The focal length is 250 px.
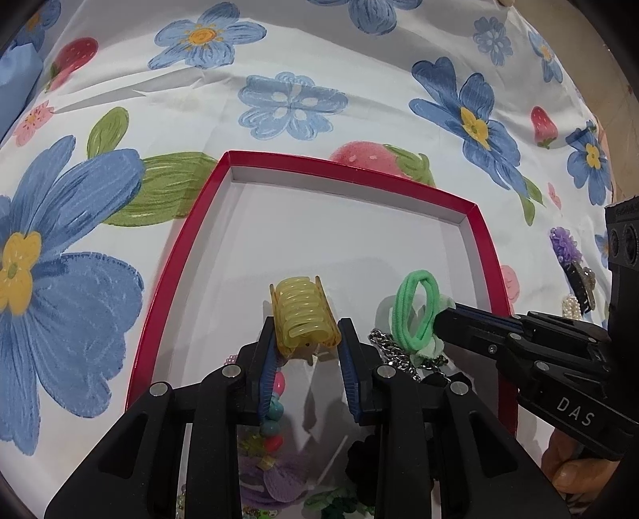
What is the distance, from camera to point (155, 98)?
0.577 ft

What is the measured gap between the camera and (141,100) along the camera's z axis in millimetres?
171

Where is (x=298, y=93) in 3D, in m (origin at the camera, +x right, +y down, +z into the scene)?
(-0.010, -0.178, 0.213)

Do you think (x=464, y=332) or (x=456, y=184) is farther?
(x=456, y=184)

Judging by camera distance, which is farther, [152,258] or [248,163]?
[248,163]

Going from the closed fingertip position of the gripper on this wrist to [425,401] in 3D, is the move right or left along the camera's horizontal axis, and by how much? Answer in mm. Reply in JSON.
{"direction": "right", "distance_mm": 38}

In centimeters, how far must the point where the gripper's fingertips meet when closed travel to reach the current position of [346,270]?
4.4

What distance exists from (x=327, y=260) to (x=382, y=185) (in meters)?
0.077

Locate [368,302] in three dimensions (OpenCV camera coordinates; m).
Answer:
(0.036, 0.023, 0.143)

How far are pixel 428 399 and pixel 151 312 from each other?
121 millimetres

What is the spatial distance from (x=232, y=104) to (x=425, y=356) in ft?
0.874

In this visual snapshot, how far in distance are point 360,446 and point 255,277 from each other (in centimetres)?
10.9

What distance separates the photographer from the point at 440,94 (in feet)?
0.908

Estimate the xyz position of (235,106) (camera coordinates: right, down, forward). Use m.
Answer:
(-0.072, -0.156, 0.201)

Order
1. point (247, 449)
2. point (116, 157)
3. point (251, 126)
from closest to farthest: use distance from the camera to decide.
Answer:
1. point (247, 449)
2. point (116, 157)
3. point (251, 126)

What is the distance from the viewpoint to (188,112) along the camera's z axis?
0.184 meters

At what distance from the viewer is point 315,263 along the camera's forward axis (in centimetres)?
15.0

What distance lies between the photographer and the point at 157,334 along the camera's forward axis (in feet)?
0.338

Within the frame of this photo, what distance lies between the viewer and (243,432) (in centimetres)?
9.1

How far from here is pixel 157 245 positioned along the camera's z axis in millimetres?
130

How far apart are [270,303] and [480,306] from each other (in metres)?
0.152

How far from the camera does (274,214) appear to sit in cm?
16.3

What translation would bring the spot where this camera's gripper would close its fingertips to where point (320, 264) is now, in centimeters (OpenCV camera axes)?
(0.8, -3.4, 2.0)

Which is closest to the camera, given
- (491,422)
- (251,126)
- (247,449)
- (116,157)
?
(491,422)

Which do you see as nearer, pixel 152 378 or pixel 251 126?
pixel 152 378

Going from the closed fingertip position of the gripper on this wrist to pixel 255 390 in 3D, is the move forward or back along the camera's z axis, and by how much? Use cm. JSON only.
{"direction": "back", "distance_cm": 6.0}

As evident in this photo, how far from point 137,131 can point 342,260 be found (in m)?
0.213
